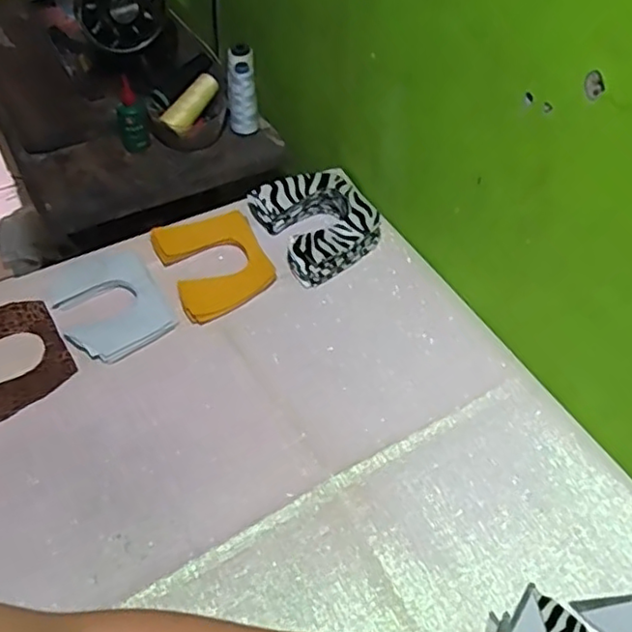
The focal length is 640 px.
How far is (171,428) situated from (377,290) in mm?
311

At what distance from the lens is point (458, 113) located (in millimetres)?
720

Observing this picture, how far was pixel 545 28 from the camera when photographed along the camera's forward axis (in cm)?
55.0

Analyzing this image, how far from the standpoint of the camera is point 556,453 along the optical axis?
697 millimetres

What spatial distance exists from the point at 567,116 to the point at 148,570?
22.31 inches

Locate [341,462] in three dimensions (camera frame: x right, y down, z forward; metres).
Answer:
(0.027, 0.153, 0.681)

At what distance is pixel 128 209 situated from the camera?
0.943 meters

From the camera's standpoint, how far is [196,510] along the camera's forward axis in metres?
0.642

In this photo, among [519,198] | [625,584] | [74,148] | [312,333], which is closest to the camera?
[625,584]

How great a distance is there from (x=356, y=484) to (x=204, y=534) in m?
0.158

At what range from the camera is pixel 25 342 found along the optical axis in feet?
2.498

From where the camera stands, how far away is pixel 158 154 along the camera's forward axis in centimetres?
101.9

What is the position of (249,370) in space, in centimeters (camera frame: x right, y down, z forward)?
(-7.8, 6.4, 76.0)

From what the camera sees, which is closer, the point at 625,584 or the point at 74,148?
the point at 625,584

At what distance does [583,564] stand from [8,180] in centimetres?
215.3

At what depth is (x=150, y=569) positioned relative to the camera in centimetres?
60.8

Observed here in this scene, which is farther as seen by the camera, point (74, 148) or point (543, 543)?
point (74, 148)

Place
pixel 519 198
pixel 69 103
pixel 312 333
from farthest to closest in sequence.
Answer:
1. pixel 69 103
2. pixel 312 333
3. pixel 519 198

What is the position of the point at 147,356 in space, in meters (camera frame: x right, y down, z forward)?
(-0.199, 0.047, 0.761)

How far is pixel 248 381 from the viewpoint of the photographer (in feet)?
2.452

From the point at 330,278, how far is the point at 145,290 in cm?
23.9

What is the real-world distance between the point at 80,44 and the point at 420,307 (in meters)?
0.888
